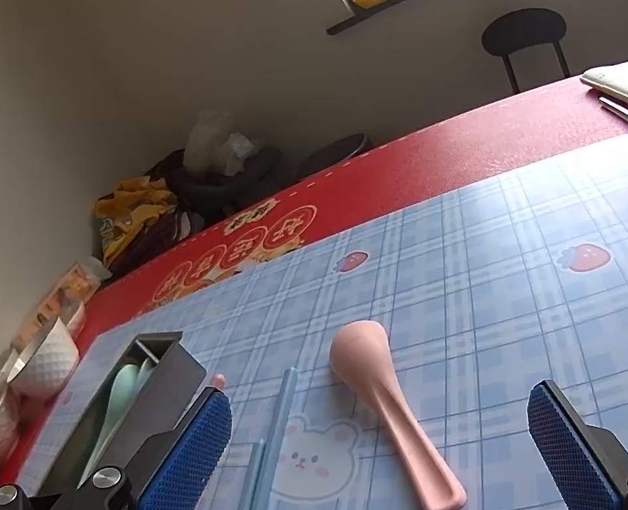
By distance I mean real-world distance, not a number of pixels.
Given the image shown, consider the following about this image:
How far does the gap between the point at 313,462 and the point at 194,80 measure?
4.385 ft

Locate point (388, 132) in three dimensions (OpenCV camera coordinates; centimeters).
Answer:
(22.0, -37.9, 120.4)

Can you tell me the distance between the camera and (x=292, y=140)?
1.30 m

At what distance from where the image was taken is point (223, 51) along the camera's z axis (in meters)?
1.18

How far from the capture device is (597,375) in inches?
5.29

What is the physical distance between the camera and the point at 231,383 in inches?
11.19

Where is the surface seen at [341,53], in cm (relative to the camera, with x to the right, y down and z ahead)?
(6.4, -60.0, 110.8)

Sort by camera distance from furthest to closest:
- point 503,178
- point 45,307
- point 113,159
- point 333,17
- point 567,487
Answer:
point 113,159
point 333,17
point 45,307
point 503,178
point 567,487

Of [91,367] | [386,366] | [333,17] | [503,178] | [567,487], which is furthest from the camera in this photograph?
[333,17]

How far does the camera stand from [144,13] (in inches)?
45.22

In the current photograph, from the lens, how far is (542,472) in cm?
11.9

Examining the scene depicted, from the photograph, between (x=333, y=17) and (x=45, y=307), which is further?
(x=333, y=17)

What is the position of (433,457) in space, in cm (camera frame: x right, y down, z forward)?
(4.7, 8.2, 14.5)

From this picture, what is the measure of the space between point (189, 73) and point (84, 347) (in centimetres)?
99.4

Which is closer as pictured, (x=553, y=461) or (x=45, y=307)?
(x=553, y=461)

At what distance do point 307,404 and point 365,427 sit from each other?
0.05 meters

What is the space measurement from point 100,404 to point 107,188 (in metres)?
1.06

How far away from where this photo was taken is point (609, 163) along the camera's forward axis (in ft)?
0.78

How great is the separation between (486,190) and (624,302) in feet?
0.55

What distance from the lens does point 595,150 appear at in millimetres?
258

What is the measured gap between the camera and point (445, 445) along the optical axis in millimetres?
154

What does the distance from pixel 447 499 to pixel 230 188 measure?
1.07 metres
